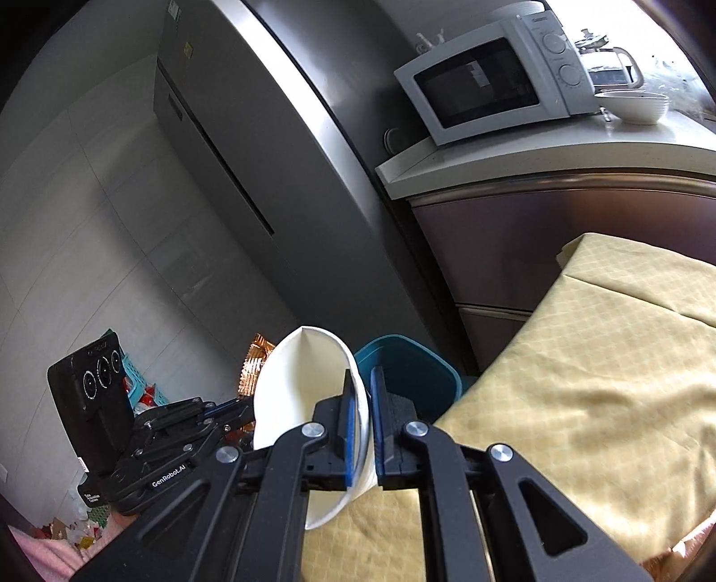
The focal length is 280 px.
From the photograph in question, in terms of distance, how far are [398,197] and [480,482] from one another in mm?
605

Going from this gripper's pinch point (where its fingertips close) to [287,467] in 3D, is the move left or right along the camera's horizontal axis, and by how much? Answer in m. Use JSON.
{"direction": "left", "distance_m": 0.020}

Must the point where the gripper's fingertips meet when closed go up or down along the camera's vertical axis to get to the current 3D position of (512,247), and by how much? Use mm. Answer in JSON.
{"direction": "up", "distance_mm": 163}

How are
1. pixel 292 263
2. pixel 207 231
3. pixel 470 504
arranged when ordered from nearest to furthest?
1. pixel 470 504
2. pixel 292 263
3. pixel 207 231

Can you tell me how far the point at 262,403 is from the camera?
5.08 inches

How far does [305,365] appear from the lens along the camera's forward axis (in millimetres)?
135

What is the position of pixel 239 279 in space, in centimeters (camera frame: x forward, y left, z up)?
(130.9, 62.2, 16.2)

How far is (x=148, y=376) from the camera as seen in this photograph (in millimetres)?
1041

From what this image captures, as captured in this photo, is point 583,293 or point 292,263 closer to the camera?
point 583,293

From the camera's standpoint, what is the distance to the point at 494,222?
0.471 meters

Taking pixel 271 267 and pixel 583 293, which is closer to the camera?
pixel 583 293

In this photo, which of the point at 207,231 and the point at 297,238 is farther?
the point at 207,231

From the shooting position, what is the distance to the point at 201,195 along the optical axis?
3.637ft

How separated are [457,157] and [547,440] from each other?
1.715 feet

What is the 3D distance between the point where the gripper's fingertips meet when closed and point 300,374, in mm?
33

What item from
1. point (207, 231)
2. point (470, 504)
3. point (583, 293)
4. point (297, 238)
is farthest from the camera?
point (207, 231)

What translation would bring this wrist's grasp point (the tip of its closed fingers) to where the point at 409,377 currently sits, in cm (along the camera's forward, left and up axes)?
(27.8, -7.3, -6.5)

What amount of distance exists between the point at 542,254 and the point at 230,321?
4.444 ft

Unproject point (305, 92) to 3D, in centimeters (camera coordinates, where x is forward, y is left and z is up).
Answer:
(44.9, 11.8, 47.3)

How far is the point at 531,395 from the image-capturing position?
16.7 centimetres

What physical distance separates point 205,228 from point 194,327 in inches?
19.58

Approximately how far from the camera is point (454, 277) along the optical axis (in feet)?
2.180

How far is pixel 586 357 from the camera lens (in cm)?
15.6

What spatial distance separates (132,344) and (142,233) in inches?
21.01

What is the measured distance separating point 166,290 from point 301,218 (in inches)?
33.58

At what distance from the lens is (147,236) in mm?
988

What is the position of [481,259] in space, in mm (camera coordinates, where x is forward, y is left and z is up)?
(562, -270, 113)
